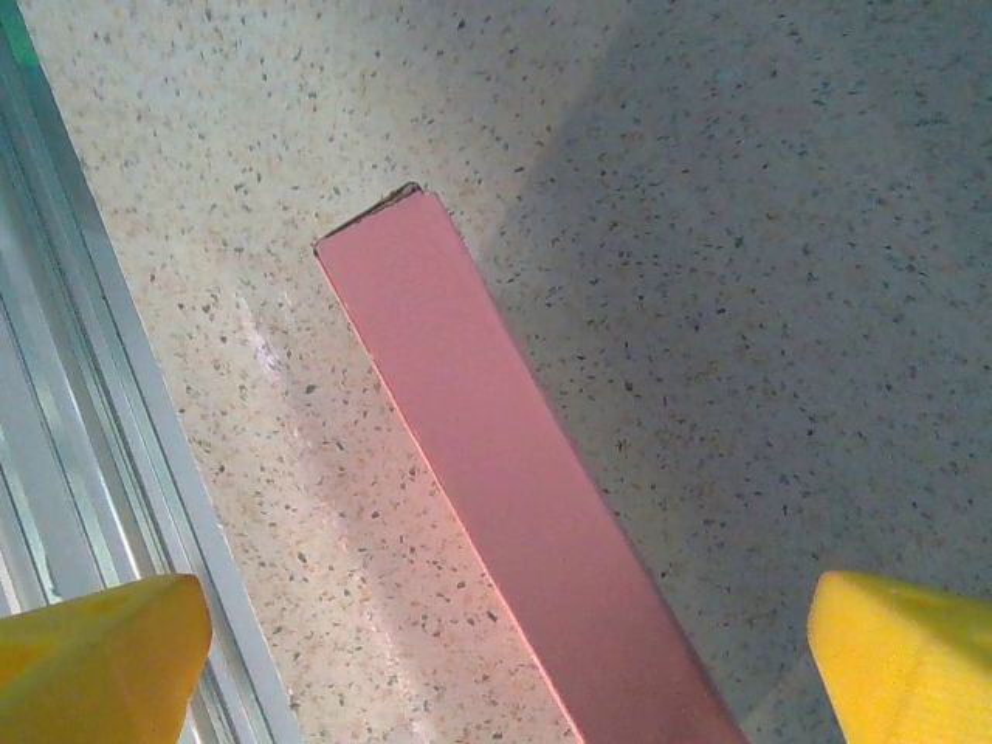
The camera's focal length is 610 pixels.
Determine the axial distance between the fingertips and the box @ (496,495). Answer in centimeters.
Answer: The box @ (496,495) is 3.2 cm ahead.
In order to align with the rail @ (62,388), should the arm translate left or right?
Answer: It's left for the rail @ (62,388).
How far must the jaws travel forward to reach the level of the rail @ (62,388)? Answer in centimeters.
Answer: Roughly 18.2 cm.
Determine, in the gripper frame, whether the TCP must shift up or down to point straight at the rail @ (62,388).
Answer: Move the gripper down.
